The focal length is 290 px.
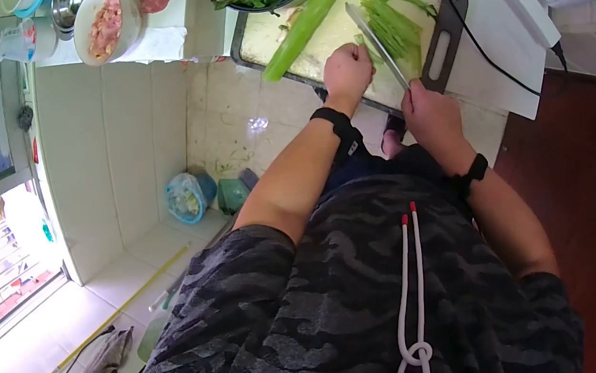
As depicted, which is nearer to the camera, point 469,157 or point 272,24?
point 469,157

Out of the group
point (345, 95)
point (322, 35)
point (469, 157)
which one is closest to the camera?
point (469, 157)

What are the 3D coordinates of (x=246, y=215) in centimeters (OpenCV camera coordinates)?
(-6.0, 3.5, 34.0)

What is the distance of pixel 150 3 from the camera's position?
15.46 inches

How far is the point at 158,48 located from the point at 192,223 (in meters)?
1.179

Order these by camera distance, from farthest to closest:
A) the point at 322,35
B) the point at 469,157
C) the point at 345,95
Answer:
the point at 322,35 → the point at 345,95 → the point at 469,157

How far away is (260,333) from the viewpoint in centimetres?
20.9

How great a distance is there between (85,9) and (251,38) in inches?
13.55

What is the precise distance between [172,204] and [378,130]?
41.44 inches

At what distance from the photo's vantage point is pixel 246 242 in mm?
295

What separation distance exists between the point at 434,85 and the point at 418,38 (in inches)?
3.64

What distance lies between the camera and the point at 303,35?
1.566 ft

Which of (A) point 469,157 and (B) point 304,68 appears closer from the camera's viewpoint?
(A) point 469,157

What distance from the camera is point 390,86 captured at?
0.501 m

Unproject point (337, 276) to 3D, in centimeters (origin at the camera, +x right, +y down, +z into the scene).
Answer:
(3.7, 8.1, 25.7)

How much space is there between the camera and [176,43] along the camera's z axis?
1.395 ft

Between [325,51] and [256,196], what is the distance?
0.328 metres

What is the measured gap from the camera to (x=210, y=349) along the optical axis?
189 mm

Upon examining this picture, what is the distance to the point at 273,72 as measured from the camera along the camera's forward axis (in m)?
0.514

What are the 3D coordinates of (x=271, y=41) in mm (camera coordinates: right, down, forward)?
(-47, -283, 522)

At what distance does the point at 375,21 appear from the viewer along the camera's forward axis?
0.448 m

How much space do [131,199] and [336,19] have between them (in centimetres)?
113.3
